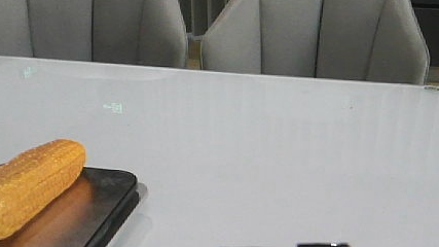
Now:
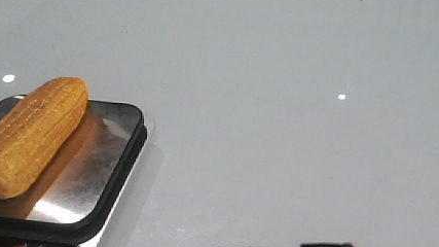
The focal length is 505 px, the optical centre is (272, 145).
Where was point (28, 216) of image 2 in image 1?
out of view
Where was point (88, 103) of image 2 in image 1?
[84, 168]
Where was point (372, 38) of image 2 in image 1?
[362, 137]
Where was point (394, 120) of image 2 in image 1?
[385, 202]
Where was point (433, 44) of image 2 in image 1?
[419, 144]
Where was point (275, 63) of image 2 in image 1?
[268, 152]
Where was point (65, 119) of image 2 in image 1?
[60, 174]
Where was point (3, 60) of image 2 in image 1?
[5, 142]
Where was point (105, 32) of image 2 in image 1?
[107, 124]
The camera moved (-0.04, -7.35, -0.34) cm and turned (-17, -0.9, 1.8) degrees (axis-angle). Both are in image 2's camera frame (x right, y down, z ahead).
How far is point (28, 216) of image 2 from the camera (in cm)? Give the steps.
In image 1: out of view, so can't triangulate
Estimated depth ≈ 37.0 cm
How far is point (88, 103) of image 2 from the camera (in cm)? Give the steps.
In image 1: (84, 168)
Lens distortion: small
Corrected for the turn = (84, 168) rotated by (17, 0.9, -1.8) degrees = (86, 22)
Disparity in y = 22 - 103 = -81 px
Pixels from centre = 22 - 145 = -123 px
Depth = (focal length × move down - pixels from centre × move ahead) / disparity = (505 × (-7.35) - (-123) × (-0.34)) / (-81) = (-3711.75 - 41.82) / (-81) = -3753.57 / (-81) = 46.3 cm
